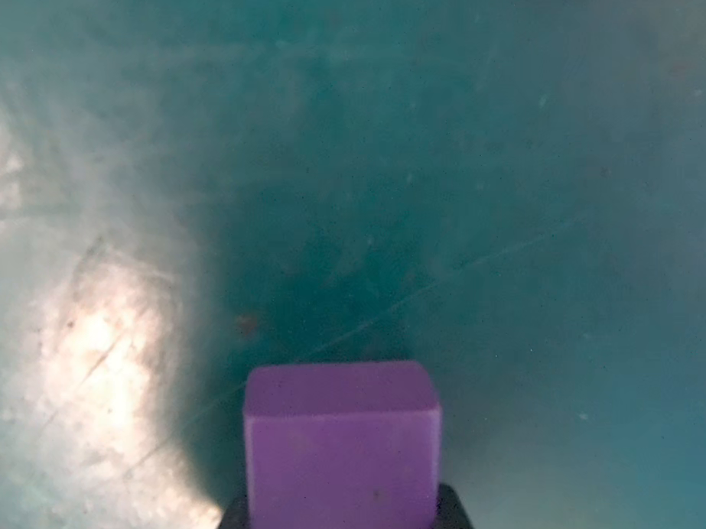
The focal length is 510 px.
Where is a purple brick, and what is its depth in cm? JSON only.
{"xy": [339, 423], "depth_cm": 7.5}
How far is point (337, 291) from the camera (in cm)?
8.6
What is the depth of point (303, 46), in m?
0.08
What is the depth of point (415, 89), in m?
0.08
